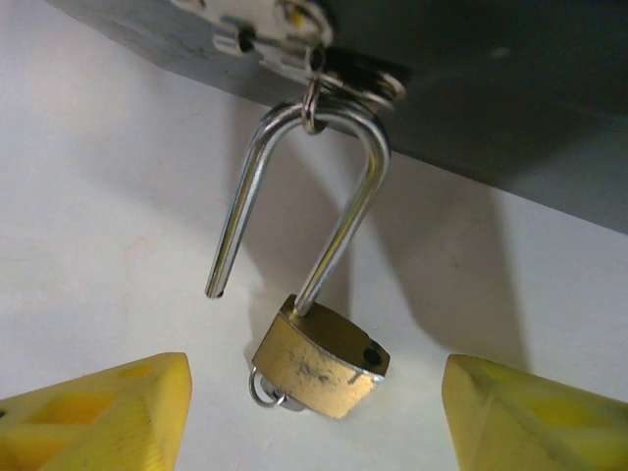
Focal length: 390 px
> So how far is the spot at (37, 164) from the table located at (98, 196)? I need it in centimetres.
Roughly 5.3 centimetres.
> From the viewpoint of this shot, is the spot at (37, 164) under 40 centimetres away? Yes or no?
yes
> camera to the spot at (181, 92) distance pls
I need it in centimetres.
15.0 centimetres or so.
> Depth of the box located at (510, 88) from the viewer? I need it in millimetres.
Its depth is about 45 millimetres.
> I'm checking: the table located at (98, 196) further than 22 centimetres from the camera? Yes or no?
no
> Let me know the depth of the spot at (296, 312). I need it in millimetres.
Somewhere near 95 millimetres.
